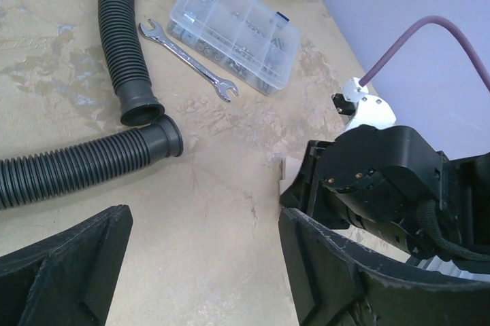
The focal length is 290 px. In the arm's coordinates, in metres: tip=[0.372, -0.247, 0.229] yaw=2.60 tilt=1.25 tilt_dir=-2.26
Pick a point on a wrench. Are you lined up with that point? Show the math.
Wrench: at (188, 60)
Where the gripper would land if lowered vertically: (133, 249)
Error right in the picture ~ 0.050 m
Error up in the picture ~ 0.274 m
Picture right, in the arm's axes = (cos(yaw), sin(yaw)) = (cos(2.60), sin(2.60)) = (-0.857, 0.516)
Picture up, in the arm's axes = (-sin(yaw), cos(yaw)) = (-0.516, -0.857)
Move = error right * picture right + error up * picture up = 0.050 * (-0.857, 0.516) + 0.274 * (-0.516, -0.857) = (-0.184, -0.209) m
Target = tip + move = (0.372, -0.247) + (-0.184, -0.209) = (0.188, -0.456) m
Distance to move = sqrt((-0.184)**2 + (-0.209)**2) = 0.278 m
Lined up (within 0.02 m)? 0.278 >= 0.02, so no
